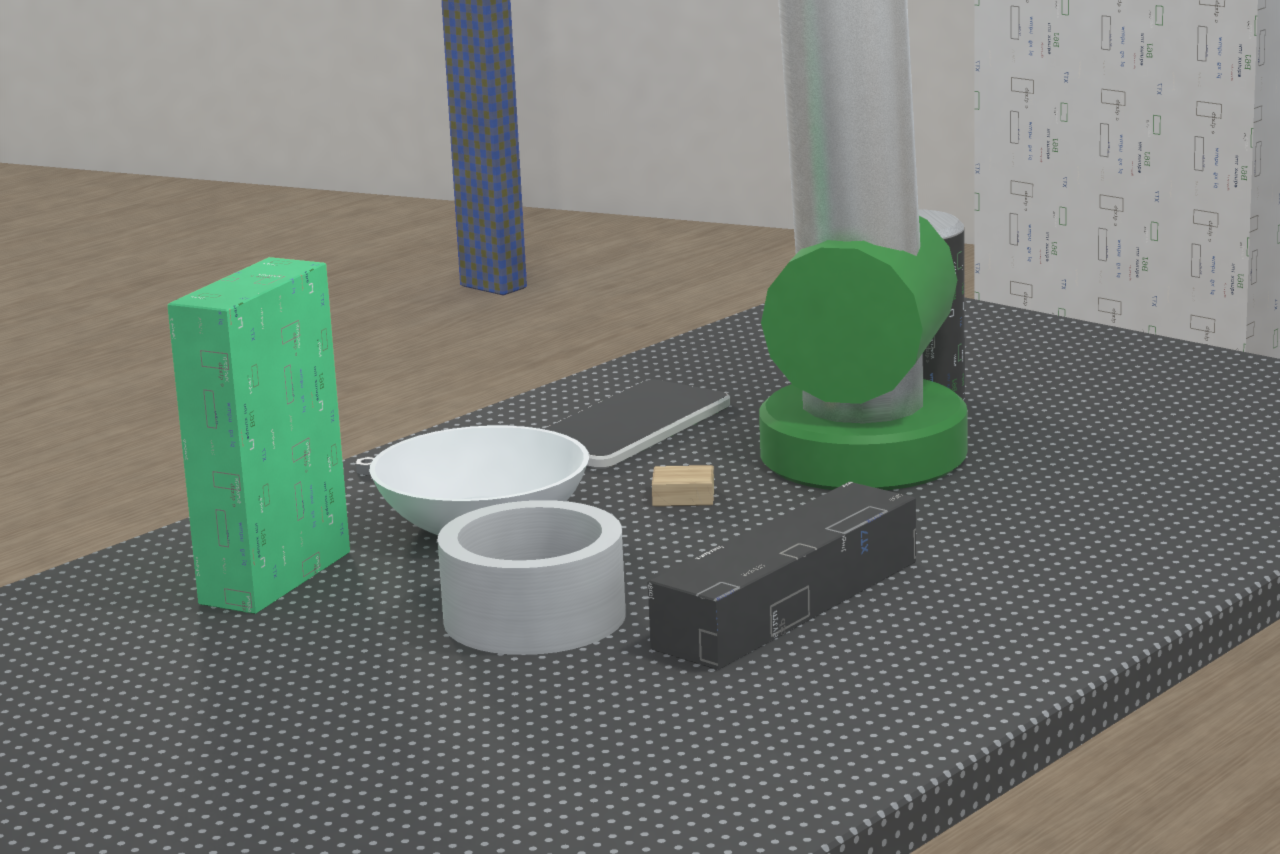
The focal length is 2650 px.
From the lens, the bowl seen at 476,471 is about 1.58 meters away.
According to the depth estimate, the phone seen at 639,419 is 1.68 meters from the camera.
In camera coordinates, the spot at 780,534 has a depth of 1.40 meters.
